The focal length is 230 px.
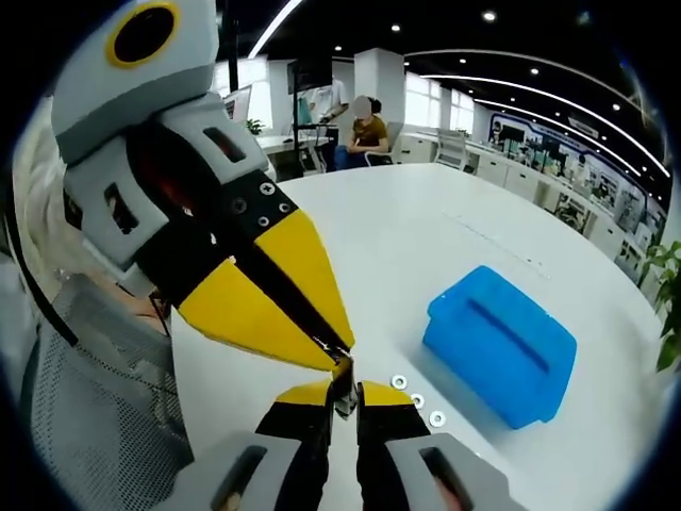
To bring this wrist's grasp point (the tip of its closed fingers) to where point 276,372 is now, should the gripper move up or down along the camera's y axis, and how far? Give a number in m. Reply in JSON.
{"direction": "down", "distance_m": 0.038}

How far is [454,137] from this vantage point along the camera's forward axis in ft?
6.995

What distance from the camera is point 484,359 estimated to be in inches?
6.05

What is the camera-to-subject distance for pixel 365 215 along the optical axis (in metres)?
0.463

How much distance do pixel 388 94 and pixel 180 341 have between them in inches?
180.76

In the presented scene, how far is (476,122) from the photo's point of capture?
4.306 metres

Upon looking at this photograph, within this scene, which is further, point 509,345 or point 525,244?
point 525,244

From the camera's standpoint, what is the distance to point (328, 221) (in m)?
0.441

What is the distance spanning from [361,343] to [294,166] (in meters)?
2.428

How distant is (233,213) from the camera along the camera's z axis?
0.062 meters

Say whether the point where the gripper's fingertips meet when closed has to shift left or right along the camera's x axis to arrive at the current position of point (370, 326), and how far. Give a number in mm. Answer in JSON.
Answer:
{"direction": "right", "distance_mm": 26}

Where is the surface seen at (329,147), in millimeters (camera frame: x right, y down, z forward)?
(-147, -1267, 2077)

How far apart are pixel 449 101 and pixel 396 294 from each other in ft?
20.527

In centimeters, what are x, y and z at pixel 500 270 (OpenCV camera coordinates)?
(27.0, 0.1, 31.9)

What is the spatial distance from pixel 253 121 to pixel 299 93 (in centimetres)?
139.6

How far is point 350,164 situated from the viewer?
1999 millimetres

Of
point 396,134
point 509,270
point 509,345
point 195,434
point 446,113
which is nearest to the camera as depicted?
point 195,434

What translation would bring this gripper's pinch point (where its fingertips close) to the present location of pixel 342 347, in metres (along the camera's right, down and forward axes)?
(-0.004, -0.037, -0.056)

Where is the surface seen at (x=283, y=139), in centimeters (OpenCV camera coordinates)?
(-64.9, -141.0, 208.4)

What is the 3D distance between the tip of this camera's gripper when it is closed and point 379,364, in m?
0.092

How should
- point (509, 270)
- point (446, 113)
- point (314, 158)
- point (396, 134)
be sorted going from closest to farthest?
point (509, 270) < point (396, 134) < point (314, 158) < point (446, 113)

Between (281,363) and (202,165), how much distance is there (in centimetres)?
19.5

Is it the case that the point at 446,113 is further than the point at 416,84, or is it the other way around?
the point at 446,113

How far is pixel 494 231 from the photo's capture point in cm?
42.7

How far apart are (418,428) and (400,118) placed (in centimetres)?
481.1

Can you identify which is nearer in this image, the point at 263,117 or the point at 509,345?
the point at 509,345

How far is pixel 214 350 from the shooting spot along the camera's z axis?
21.1cm
